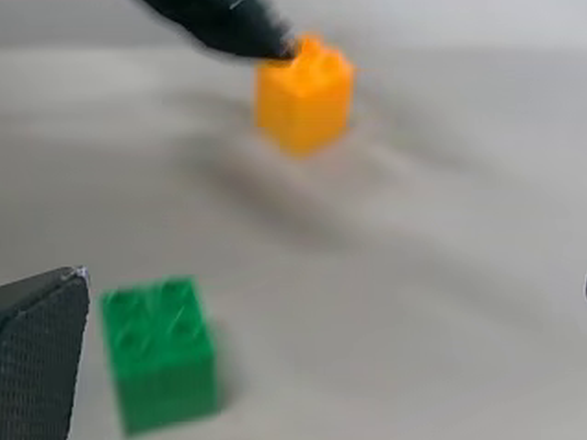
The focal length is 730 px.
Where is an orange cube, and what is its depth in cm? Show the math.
Location: (306, 92)
Opposite edges: (304, 35), (304, 155)
Apparent span = 155 − 35 = 120 px
Physical span ≈ 5.0 cm
Depth = focal length × physical span / apparent span = 730 × 5.0 / 120 = 30.4 cm
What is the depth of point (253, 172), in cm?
30.3
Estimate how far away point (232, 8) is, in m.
0.20
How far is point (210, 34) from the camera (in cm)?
21.4
